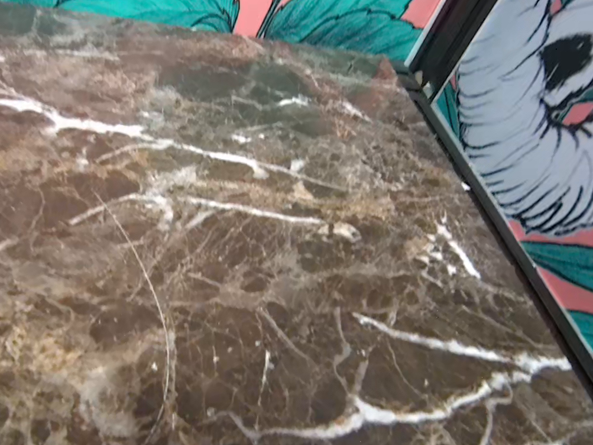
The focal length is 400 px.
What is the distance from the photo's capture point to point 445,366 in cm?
21.6

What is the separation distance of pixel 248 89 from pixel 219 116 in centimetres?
4.6

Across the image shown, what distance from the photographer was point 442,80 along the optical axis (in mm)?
485

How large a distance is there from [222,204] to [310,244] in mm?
55

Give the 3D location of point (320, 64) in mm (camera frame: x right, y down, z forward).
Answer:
(15, -129, 385)

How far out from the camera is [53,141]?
0.221m

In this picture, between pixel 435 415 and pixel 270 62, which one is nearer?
pixel 435 415

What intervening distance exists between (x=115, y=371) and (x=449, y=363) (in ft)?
0.536

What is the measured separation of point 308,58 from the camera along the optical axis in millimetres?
387

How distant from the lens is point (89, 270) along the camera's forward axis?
0.175 metres

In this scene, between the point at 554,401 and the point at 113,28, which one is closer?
the point at 554,401

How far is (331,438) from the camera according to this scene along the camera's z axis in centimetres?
16.9

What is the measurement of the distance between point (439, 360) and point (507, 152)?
0.825ft

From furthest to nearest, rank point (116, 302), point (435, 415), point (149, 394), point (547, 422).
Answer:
point (547, 422) → point (435, 415) → point (116, 302) → point (149, 394)

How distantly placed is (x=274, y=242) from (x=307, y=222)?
0.028m

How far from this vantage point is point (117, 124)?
0.250 meters

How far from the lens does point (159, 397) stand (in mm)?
151

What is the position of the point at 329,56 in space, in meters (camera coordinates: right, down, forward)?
(0.023, -0.140, 0.400)

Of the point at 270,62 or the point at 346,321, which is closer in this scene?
the point at 346,321

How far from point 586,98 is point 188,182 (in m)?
0.299

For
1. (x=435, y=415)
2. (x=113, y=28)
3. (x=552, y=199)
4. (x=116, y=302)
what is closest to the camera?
(x=116, y=302)

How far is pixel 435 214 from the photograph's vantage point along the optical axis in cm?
29.5

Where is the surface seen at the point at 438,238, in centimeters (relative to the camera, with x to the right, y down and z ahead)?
(8.4, 1.1, 28.0)
